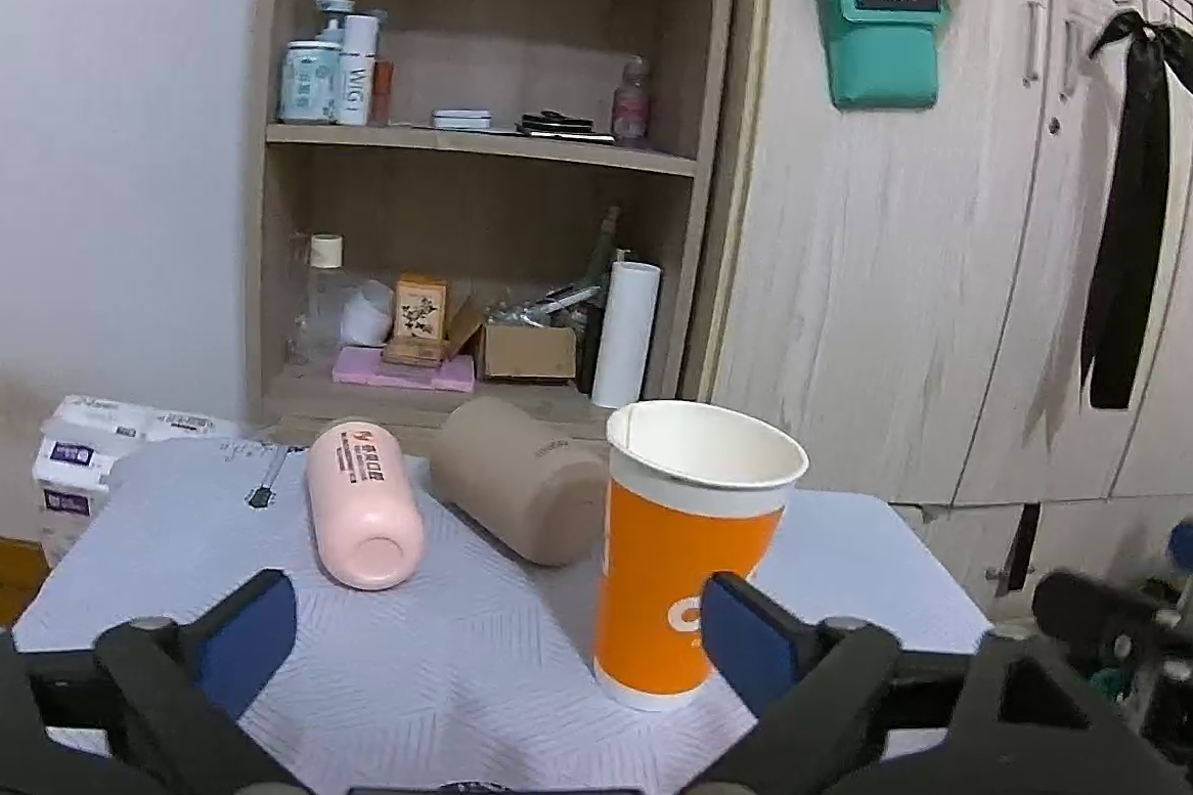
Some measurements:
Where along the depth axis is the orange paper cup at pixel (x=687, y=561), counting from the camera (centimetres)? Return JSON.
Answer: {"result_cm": 31.0}
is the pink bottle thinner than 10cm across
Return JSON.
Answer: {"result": true}
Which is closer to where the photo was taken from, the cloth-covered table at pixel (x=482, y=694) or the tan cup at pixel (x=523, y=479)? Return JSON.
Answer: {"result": "cloth-covered table"}
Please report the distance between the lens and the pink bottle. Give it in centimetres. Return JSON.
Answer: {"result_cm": 40.5}
